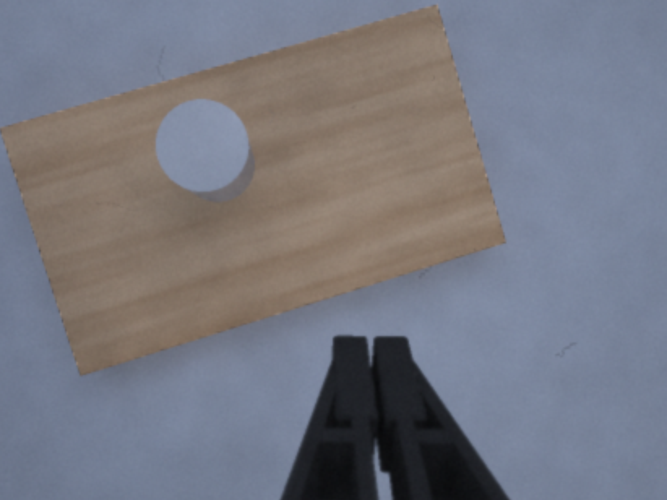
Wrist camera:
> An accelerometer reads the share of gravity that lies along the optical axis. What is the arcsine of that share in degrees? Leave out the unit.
84
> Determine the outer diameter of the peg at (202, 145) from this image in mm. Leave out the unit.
20
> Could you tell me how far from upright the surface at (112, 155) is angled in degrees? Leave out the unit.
90
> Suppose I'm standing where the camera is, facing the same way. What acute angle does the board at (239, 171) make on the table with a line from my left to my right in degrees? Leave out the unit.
17
